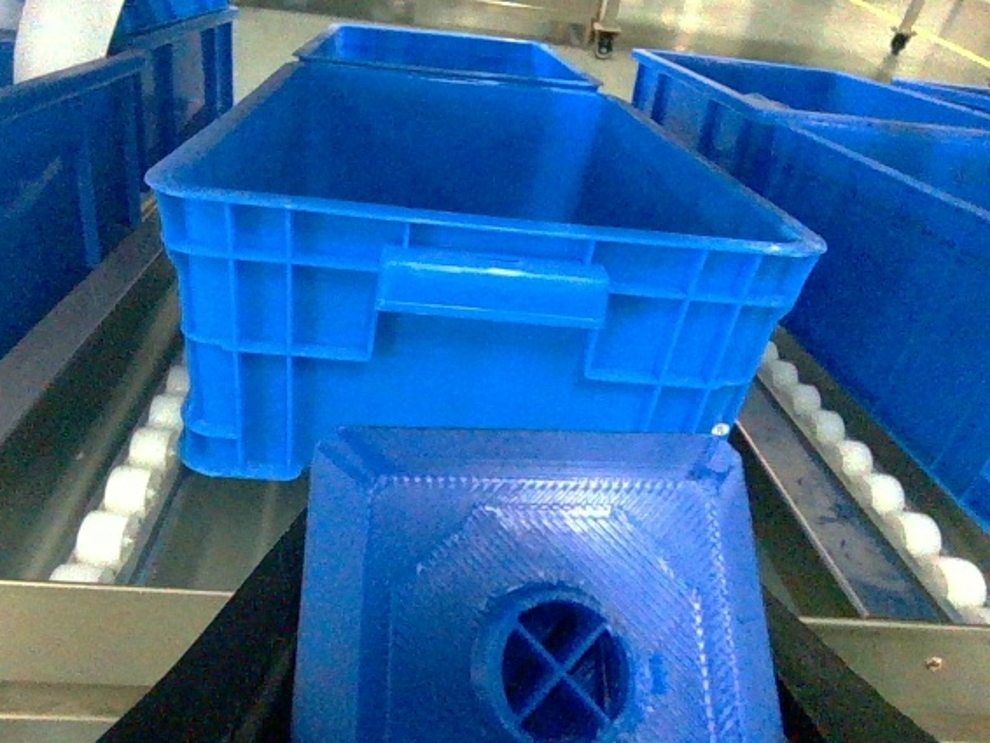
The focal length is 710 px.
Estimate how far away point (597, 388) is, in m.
0.363
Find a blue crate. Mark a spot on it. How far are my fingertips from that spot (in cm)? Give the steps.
Where the fingertips would meet: pixel (506, 511), depth ~ 10.0 cm
Blue crate: pixel (518, 590), depth ~ 6.2 cm
Forward = object depth - fingertip depth = 6.2 - 10.0 = -3.8 cm
Right of the fingertips ~ -0.2 cm
Down from the fingertips ~ -0.1 cm
Total distance = sqrt(forward**2 + right**2 + down**2) = sqrt((-3.8)**2 + (-0.2)**2 + (-0.1)**2) = 3.8 cm
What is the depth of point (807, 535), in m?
0.372
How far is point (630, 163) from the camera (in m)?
0.596
